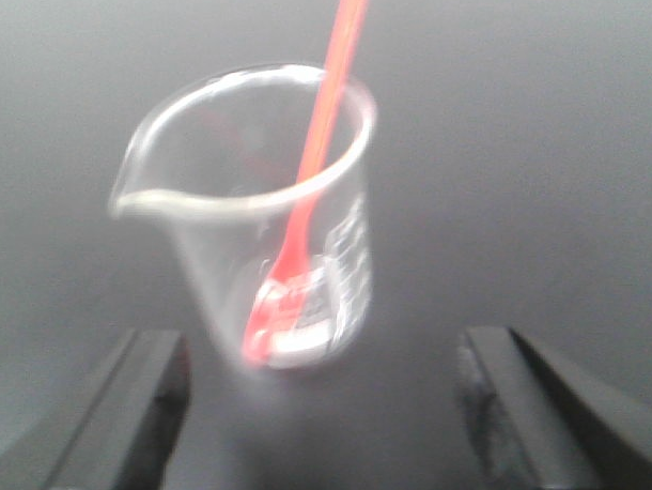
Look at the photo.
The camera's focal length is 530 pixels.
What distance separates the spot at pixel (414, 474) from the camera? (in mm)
148
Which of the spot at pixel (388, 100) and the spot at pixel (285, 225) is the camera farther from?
spot at pixel (388, 100)
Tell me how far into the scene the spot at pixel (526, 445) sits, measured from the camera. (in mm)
79
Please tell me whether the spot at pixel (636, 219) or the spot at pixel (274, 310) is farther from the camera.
spot at pixel (636, 219)
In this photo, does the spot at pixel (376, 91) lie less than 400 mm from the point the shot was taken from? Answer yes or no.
yes
